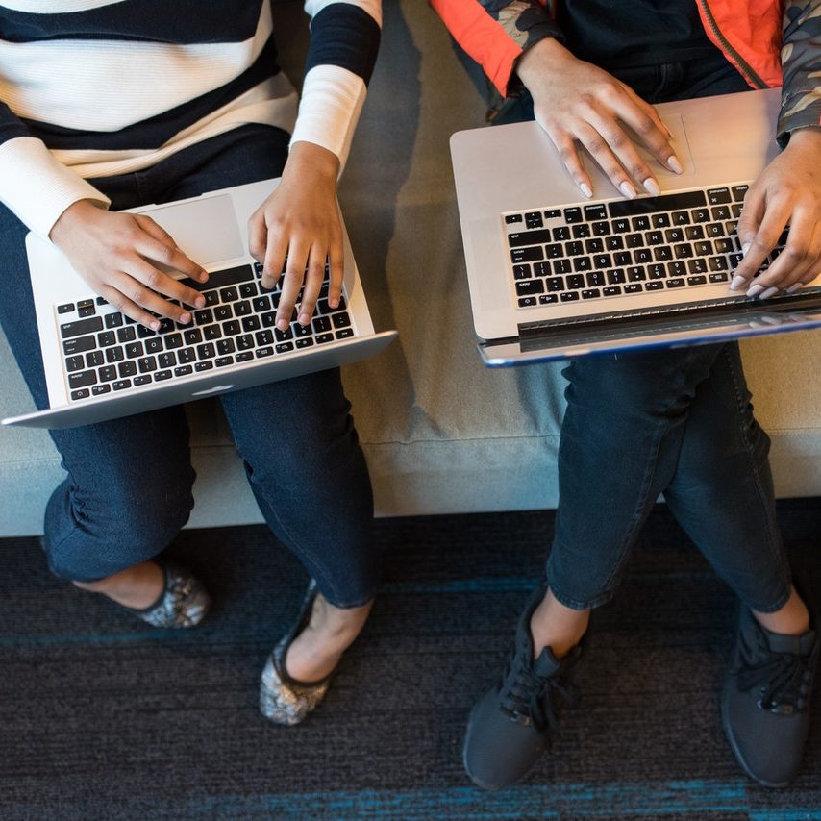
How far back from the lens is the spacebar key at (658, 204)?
The z-distance from the camera to the spacebar key at (658, 204) is 1.15m.
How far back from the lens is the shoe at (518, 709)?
The z-distance from the camera to the shoe at (518, 709) is 1.36m.
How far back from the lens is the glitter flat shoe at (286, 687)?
The z-distance from the camera to the glitter flat shoe at (286, 687) is 1.43m.
